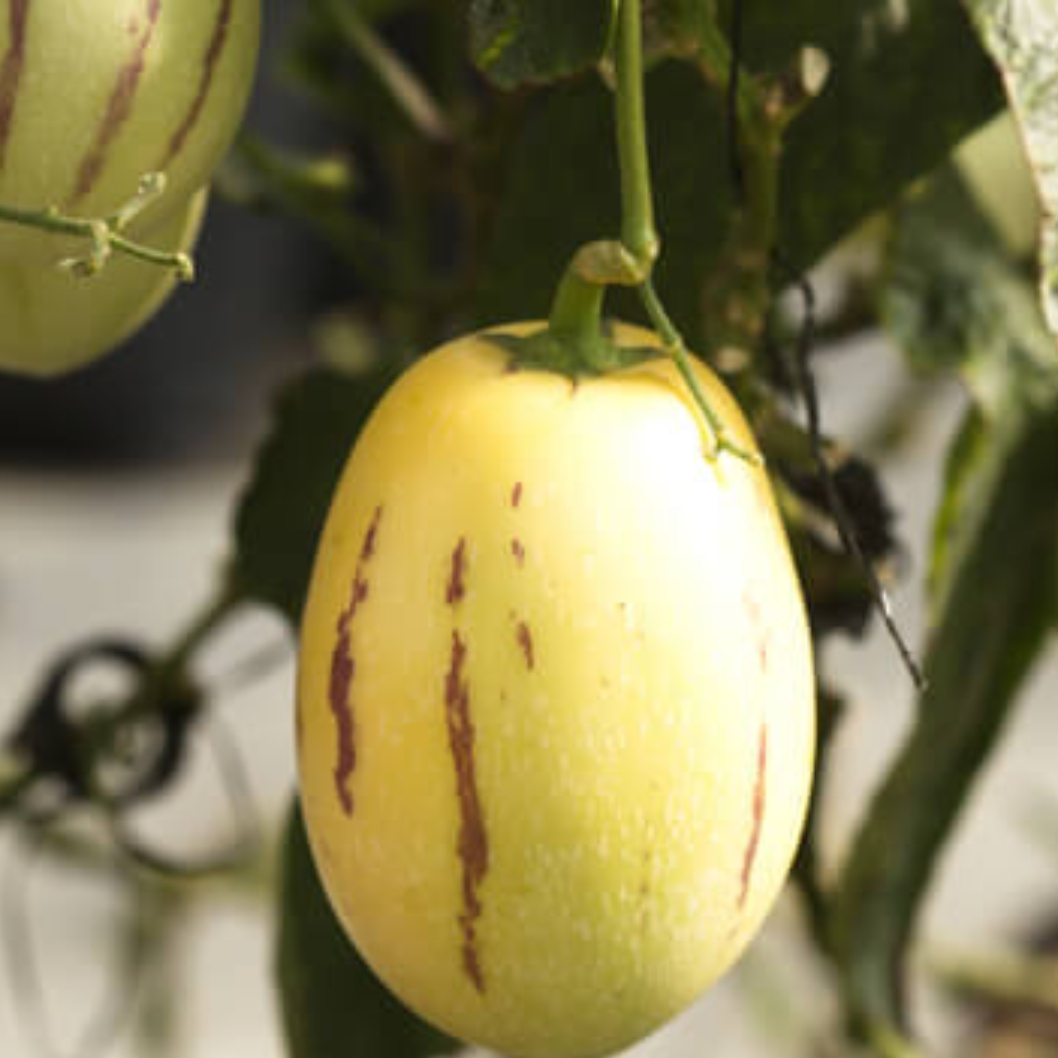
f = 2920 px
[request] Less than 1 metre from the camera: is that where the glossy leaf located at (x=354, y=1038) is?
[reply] yep
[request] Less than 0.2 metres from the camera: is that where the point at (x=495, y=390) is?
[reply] nope
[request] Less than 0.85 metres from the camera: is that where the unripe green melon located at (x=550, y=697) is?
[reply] yep
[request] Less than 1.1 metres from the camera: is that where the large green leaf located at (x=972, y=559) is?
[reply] yep
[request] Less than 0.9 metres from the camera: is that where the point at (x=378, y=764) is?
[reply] yep
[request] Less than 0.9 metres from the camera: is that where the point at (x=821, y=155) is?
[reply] yep
